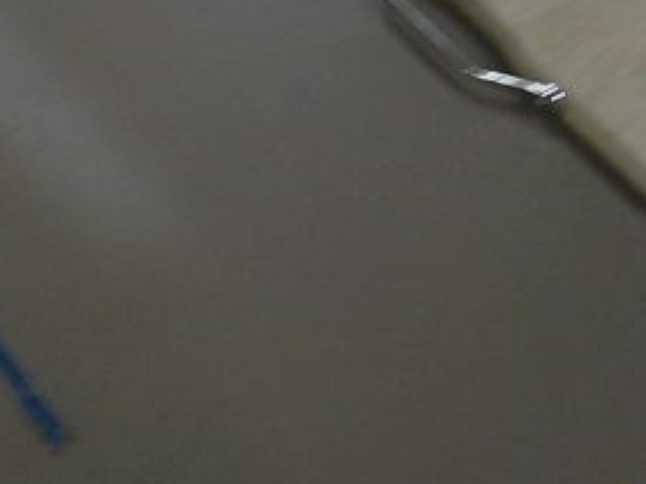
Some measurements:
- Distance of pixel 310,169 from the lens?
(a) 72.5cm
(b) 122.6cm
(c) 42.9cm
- (c) 42.9cm
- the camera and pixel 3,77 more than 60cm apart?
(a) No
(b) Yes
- (a) No
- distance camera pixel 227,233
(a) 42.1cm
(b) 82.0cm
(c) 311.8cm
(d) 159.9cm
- (a) 42.1cm
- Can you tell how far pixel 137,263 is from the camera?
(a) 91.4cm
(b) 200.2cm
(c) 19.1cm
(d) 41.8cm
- (d) 41.8cm
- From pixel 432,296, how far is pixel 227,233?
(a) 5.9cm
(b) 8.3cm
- (b) 8.3cm
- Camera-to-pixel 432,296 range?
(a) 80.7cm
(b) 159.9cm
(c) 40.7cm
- (c) 40.7cm
